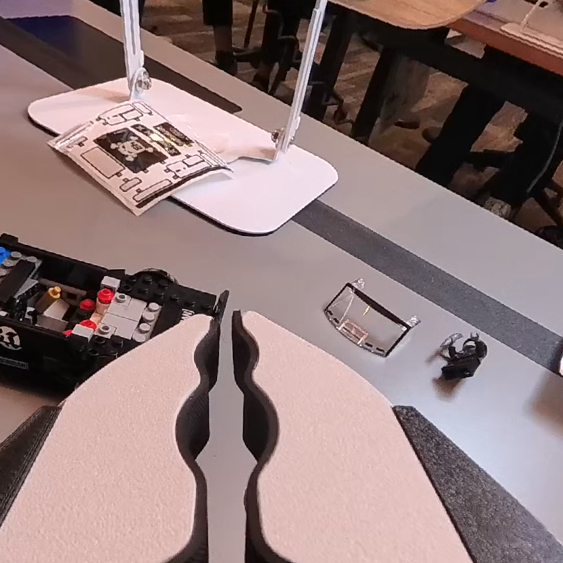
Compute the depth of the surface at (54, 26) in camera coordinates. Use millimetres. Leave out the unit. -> 605
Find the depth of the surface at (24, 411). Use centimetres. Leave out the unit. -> 21.9
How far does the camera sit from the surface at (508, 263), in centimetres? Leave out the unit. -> 47.1
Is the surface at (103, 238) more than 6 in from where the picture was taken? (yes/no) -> yes
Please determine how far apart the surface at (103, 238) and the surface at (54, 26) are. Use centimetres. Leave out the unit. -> 38.6
